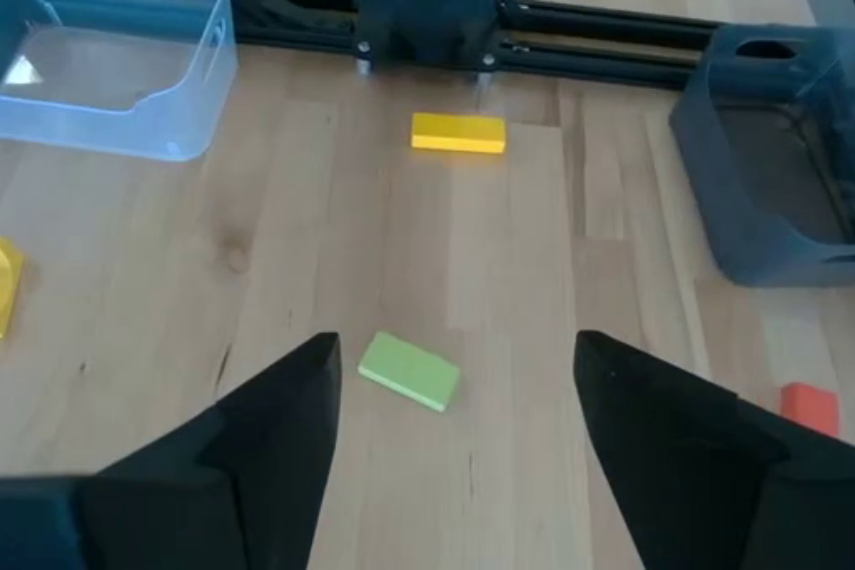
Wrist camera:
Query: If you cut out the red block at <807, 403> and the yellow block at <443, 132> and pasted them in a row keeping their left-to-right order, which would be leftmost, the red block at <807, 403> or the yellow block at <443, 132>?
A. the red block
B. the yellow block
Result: B
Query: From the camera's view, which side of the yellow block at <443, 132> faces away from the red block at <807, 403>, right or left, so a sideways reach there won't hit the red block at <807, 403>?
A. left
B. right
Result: A
